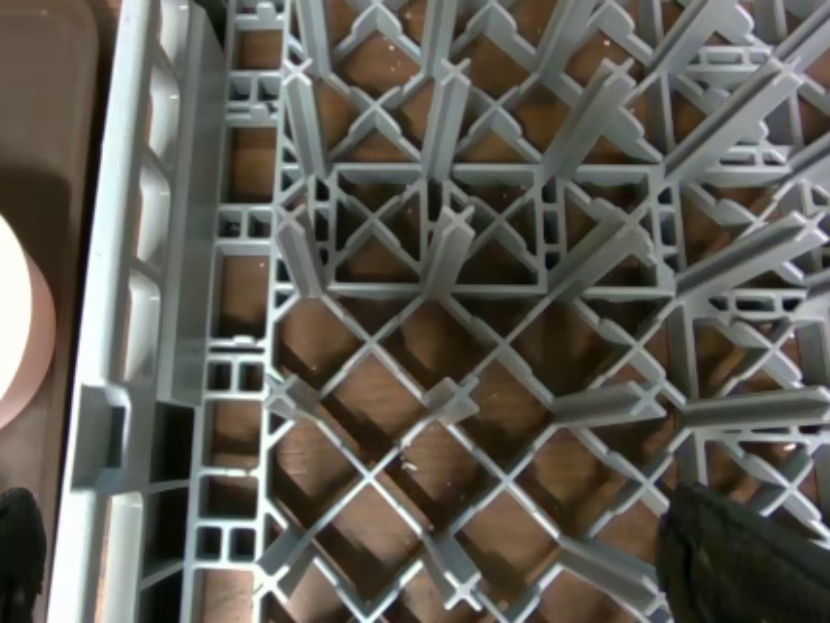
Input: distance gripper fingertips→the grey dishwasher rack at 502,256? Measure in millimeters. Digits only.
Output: 205
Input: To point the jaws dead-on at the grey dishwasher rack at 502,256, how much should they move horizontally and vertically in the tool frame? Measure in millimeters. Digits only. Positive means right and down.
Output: [70, 22]
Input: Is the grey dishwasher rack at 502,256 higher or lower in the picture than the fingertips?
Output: higher
